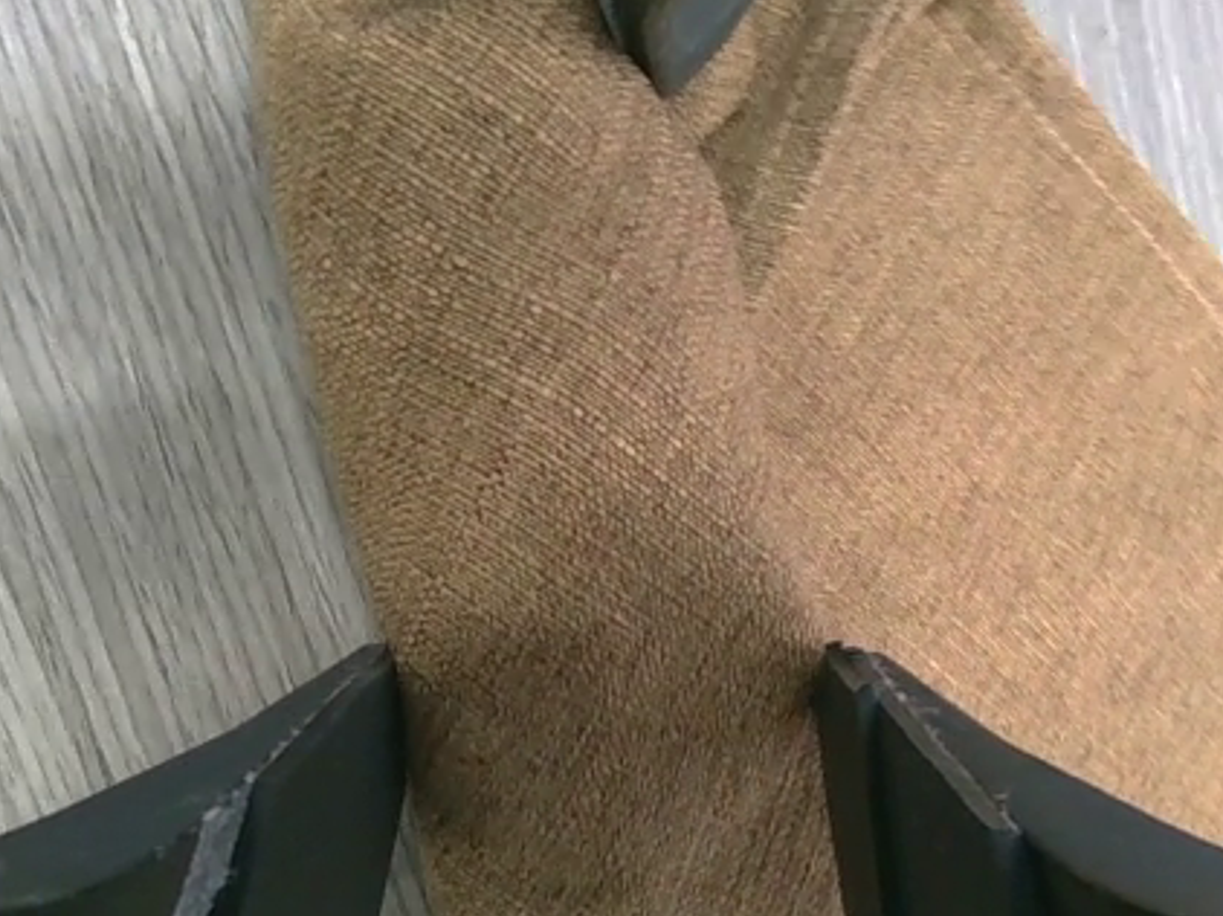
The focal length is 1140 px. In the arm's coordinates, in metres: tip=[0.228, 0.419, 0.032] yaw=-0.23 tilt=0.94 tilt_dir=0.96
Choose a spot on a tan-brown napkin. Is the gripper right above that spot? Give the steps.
Tan-brown napkin: at (844, 343)
Where the gripper would land: (612, 680)
Gap right in the image ≈ 0.047 m
Gap up in the image ≈ 0.049 m
Image right, in the arm's axes = (cos(yaw), sin(yaw)) = (cos(-0.23), sin(-0.23)) = (0.974, -0.228)
Image up, in the arm's axes = (-sin(yaw), cos(yaw)) = (0.228, 0.974)
Move = gap right × image right + gap up × image up = 0.047 × (0.974, -0.228) + 0.049 × (0.228, 0.974) = (0.057, 0.037) m
Goal = tip + move = (0.228, 0.419) + (0.057, 0.037) = (0.285, 0.456) m
Length of the move = √(0.057² + 0.037²) = 0.068 m
Lined up (within 0.02 m)? 0.068 ≥ 0.02, so no
